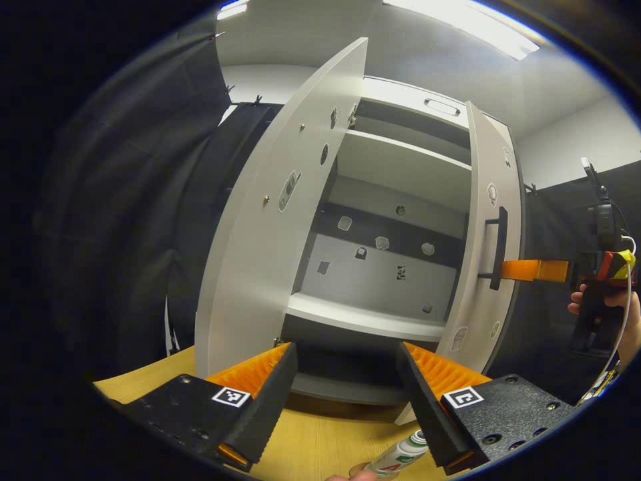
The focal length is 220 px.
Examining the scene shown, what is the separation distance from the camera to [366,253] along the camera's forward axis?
63.7cm

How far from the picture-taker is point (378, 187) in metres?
0.670

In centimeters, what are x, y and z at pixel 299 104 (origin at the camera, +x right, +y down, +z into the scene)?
(-2.6, -15.0, 16.9)

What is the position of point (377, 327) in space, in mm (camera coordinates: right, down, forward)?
(107, 193, 375)

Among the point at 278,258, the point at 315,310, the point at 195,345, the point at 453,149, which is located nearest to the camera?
the point at 195,345

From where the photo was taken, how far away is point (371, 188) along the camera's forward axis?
67.1cm

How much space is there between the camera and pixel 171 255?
0.725 meters

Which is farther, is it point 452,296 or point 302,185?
point 452,296

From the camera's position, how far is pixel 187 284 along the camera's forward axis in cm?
77.5

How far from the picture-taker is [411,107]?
0.416m

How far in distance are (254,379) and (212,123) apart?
3.702 feet

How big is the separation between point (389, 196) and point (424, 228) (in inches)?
6.61

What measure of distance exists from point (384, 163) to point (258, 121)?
77.0 centimetres

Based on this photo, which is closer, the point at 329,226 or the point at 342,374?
the point at 342,374

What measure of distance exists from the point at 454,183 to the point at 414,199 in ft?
0.593

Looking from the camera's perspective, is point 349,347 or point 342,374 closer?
point 342,374

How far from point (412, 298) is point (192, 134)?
111.0 cm

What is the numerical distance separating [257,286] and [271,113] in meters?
1.081

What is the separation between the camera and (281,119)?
0.164 metres

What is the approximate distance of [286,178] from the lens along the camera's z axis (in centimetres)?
21.5

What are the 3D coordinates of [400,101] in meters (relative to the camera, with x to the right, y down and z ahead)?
(0.196, -0.425, 0.424)

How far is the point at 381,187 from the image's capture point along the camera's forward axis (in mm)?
670

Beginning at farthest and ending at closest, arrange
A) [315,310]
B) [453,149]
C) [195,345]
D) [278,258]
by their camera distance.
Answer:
[453,149] → [315,310] → [278,258] → [195,345]
